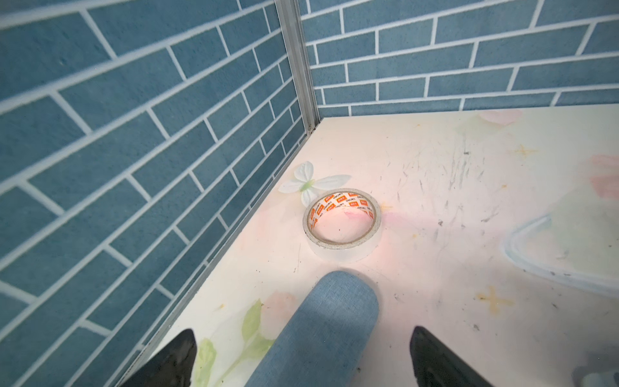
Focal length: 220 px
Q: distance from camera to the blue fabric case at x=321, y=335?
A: 171 mm
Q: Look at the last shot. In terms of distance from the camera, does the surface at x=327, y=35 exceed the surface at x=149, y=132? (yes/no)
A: Yes
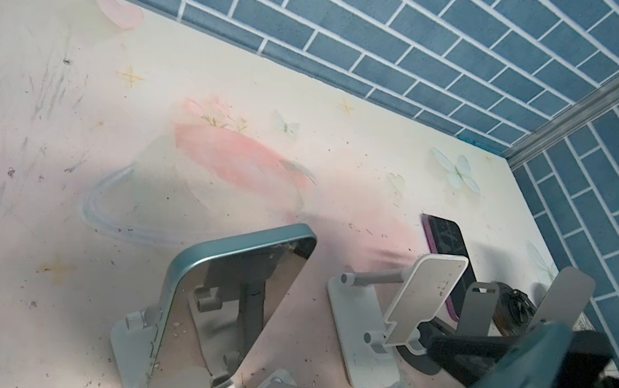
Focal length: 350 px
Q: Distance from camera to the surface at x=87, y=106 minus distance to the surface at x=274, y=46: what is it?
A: -245 mm
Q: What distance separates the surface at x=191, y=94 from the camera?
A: 415 mm
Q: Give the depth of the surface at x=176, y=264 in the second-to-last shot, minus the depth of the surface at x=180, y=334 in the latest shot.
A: 167 mm
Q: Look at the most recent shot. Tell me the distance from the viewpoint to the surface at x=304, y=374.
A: 313 mm
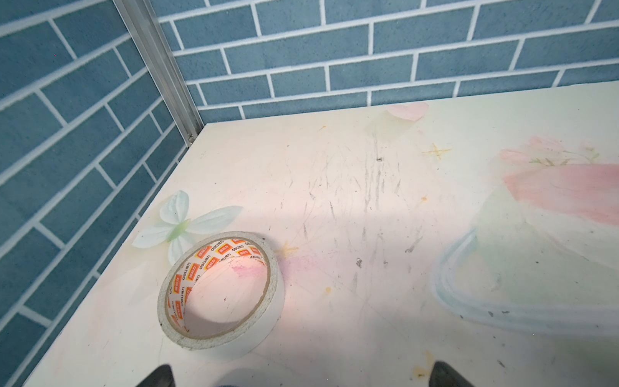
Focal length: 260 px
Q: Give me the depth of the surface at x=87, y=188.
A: 298 mm
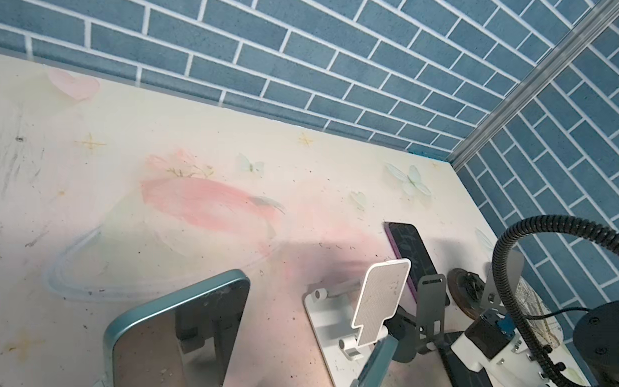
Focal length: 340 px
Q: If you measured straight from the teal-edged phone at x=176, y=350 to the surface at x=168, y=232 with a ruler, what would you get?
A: 229 mm
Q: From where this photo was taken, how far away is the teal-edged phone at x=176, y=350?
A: 164 mm
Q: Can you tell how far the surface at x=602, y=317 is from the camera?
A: 211 mm
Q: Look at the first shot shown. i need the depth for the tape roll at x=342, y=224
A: 282 mm
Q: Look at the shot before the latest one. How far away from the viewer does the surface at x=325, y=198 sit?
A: 273 mm
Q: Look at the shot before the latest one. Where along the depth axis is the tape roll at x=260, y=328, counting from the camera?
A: 166 mm
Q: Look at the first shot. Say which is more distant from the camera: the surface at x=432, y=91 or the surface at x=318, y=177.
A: The surface at x=432, y=91
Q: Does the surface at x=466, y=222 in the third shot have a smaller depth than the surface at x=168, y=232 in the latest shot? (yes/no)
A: Yes
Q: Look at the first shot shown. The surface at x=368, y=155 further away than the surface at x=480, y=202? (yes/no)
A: Yes
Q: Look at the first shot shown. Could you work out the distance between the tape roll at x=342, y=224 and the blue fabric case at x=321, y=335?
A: 139 mm
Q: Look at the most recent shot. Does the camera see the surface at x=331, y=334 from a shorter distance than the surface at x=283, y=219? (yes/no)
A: Yes
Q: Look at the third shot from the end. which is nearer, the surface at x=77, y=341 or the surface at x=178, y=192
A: The surface at x=77, y=341
